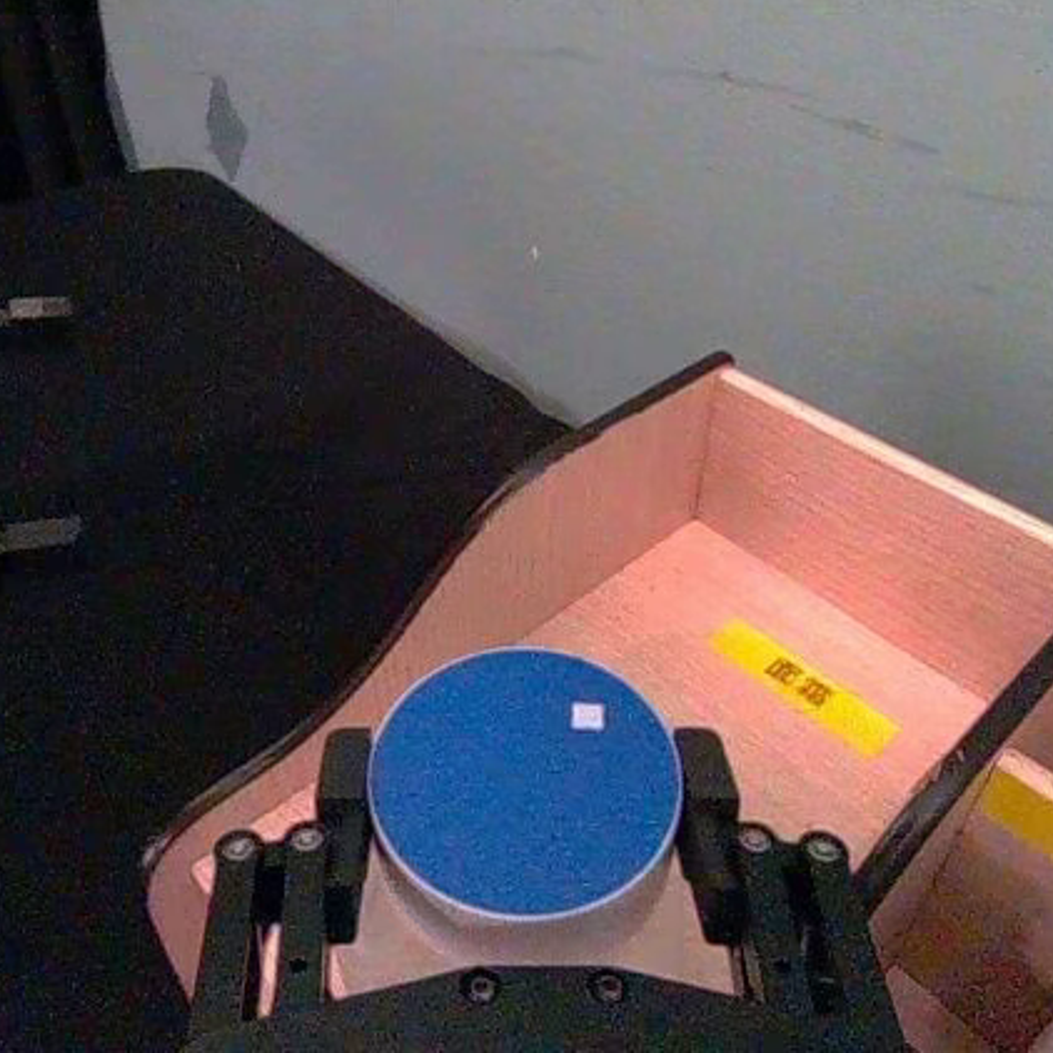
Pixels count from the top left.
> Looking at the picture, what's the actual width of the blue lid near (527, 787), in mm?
46 mm.
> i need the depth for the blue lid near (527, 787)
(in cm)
14.3 cm.
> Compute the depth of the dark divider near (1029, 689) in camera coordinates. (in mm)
187 mm.
